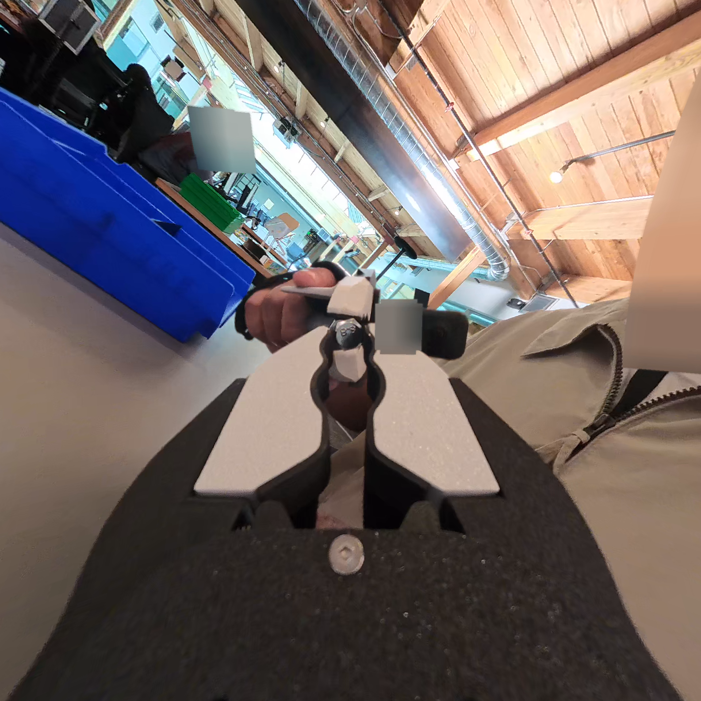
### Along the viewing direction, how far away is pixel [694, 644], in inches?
Roughly 5.4 inches from the viewpoint.

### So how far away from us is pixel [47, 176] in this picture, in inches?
Looks like 11.3 inches.

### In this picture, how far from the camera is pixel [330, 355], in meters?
Looks like 0.125 meters.

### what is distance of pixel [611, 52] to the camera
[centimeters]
That's 208.6 centimeters.

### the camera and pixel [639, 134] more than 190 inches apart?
no

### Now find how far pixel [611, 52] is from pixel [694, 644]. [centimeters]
Around 342.4 centimeters.

